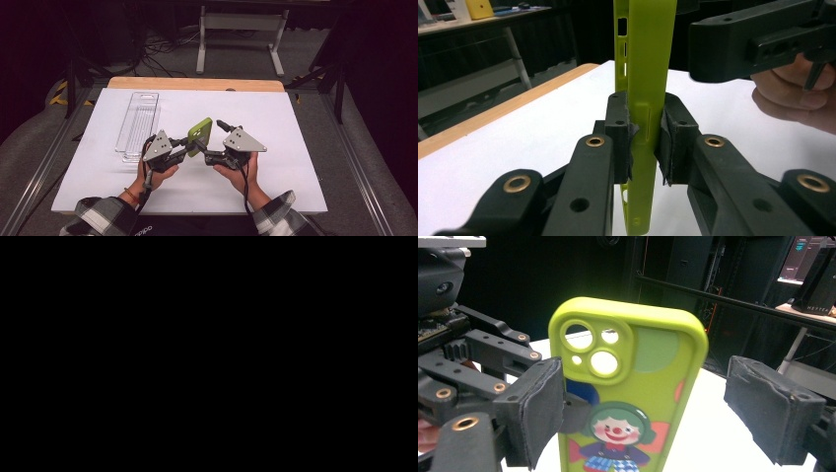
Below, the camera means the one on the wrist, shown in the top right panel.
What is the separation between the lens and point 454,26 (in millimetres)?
948

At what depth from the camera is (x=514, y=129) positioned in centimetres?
36.4

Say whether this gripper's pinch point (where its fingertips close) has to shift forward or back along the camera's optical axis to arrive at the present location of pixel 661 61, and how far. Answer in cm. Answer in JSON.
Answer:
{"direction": "back", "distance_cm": 2.8}

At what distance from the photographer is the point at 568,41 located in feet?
8.295

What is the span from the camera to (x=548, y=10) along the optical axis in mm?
1198

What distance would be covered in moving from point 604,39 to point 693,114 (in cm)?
116.8

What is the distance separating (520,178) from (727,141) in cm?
7.0

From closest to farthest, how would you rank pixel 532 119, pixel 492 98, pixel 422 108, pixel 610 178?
pixel 610 178 < pixel 532 119 < pixel 422 108 < pixel 492 98

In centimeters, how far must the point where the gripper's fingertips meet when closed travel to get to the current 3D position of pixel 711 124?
25.5

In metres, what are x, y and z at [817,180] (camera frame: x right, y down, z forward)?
(0.055, 0.018, 0.062)

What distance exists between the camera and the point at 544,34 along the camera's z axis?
7.374 ft

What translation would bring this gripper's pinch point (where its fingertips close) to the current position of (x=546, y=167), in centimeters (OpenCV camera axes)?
(-11.7, 6.4, 17.3)

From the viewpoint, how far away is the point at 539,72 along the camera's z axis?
2331 millimetres

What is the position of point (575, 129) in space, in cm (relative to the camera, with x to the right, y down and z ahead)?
(-8.5, 2.0, 35.1)

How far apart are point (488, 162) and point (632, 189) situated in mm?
275

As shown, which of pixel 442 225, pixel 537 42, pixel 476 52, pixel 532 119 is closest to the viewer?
pixel 442 225

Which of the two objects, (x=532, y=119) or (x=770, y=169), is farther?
(x=532, y=119)

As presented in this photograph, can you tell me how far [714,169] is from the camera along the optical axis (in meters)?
0.063

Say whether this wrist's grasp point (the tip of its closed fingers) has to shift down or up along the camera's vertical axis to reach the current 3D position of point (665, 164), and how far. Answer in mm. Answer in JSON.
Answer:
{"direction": "down", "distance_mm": 18}

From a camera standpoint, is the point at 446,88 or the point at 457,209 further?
the point at 446,88

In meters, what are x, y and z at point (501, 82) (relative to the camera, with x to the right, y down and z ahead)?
(-0.996, -0.287, 1.686)

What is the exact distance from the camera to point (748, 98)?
38.8cm

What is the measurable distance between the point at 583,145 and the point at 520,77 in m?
1.870

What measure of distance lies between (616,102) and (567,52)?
2679 millimetres

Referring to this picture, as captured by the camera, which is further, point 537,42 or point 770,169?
point 537,42

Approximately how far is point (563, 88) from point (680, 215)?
0.377 meters

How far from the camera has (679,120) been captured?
85 millimetres
